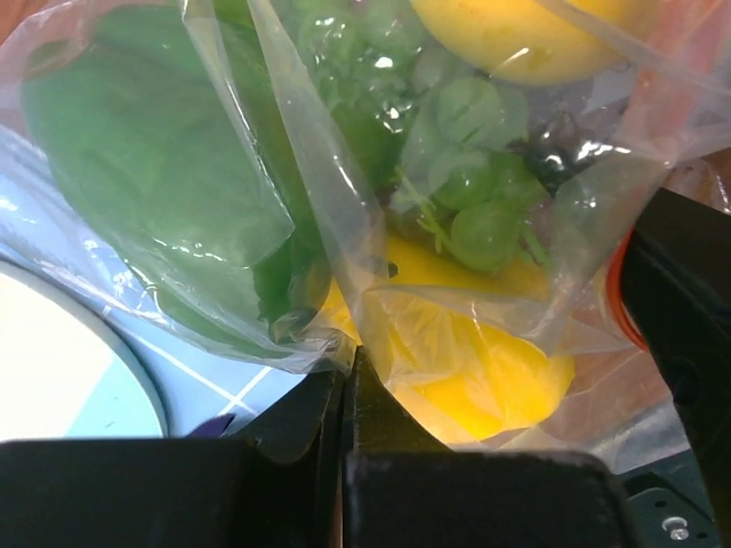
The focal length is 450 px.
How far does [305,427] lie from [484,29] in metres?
0.114

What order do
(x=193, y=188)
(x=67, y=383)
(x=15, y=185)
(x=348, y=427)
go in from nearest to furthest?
(x=348, y=427), (x=193, y=188), (x=15, y=185), (x=67, y=383)

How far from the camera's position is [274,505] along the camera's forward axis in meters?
0.047

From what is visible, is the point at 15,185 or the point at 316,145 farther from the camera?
the point at 15,185

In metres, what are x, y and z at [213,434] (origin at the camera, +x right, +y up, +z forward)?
(-0.094, -0.092, 0.260)

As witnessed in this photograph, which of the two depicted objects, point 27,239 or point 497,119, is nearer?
point 497,119

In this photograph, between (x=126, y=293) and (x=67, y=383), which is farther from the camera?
(x=67, y=383)

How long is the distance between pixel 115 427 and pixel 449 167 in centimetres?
24.4

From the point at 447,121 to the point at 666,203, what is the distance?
0.064 metres

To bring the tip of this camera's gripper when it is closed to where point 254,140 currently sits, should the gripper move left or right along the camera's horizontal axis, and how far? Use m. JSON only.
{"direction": "left", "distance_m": 0.027}

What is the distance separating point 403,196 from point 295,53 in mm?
54

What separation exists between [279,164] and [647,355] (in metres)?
0.191

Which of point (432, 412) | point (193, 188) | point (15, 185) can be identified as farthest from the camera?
point (15, 185)

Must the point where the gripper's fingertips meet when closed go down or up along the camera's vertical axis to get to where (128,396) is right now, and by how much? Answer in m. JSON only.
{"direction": "down", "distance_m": 0.041}

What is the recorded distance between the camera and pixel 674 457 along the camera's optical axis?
0.243 m

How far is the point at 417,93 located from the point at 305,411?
0.096m

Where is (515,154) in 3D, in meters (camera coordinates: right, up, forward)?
(0.043, 0.037, 0.133)

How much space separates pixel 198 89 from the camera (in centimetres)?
13.6

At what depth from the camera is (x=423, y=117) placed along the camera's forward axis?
0.438ft

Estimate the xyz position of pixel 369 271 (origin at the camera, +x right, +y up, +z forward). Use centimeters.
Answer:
(-0.1, 0.2, 13.5)

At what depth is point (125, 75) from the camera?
138 mm

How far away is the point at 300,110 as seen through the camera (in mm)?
134

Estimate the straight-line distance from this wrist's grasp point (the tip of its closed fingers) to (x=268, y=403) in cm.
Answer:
11.9

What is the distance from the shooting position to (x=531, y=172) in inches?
5.15

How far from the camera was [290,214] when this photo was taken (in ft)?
0.435

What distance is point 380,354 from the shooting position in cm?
13.8

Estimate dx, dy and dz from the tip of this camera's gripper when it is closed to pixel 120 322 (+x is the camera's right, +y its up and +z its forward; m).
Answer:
(-0.121, 0.001, 0.078)
